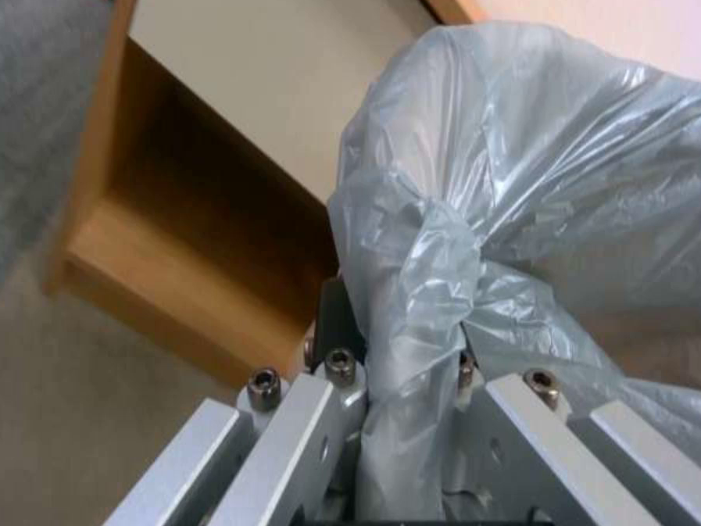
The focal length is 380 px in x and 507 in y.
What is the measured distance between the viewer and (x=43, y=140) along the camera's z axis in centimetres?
50.0

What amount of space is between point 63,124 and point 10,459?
0.36 m

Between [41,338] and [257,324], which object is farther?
[257,324]

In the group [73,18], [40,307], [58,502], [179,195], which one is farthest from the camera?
[73,18]

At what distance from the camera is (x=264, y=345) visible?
497 mm

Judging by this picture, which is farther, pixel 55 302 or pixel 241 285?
pixel 241 285

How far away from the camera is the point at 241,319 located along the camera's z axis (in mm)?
492

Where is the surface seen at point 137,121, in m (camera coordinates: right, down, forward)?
(-0.246, -0.122, 0.433)

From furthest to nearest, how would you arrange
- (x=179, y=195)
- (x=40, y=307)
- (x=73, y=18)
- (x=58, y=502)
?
(x=73, y=18) → (x=179, y=195) → (x=40, y=307) → (x=58, y=502)

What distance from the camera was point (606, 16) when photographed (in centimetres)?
57.8

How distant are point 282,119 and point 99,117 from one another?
0.15 meters

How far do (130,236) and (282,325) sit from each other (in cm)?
20.8

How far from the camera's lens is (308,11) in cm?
25.7

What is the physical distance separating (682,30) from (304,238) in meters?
0.63

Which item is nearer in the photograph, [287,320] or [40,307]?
[40,307]

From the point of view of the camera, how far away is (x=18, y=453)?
1.126ft

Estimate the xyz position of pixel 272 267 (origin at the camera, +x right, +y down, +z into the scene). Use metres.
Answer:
(-0.118, 0.005, 0.573)

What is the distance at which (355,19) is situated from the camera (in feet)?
0.85

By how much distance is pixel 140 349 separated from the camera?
455 millimetres

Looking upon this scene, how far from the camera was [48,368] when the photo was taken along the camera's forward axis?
15.24 inches

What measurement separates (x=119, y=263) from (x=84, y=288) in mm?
52

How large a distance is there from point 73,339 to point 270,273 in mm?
247

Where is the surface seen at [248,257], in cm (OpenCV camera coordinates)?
(-14.7, -0.6, 55.1)
